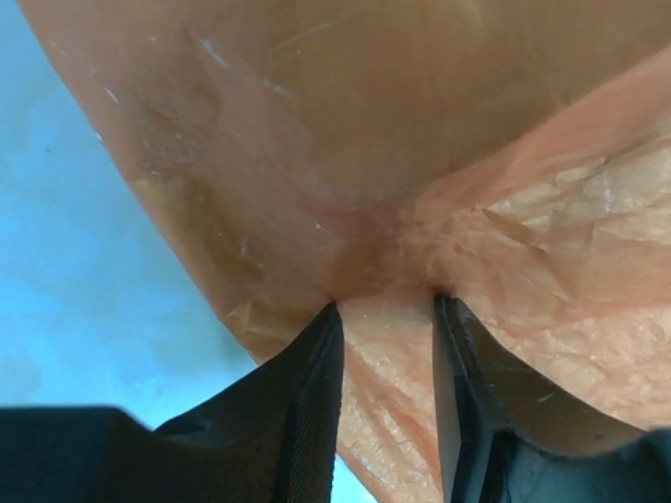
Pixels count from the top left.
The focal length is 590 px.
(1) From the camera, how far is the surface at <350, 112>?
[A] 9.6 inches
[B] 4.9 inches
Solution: B
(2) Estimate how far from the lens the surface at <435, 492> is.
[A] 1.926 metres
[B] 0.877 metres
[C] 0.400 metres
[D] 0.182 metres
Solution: D
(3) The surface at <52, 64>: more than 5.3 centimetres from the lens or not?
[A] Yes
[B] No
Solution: A
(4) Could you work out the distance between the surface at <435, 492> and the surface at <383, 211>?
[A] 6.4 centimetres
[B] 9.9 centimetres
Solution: B
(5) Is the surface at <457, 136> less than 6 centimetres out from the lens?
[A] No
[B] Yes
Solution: A
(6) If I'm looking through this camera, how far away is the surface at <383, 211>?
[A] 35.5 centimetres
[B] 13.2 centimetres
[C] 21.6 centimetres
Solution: B
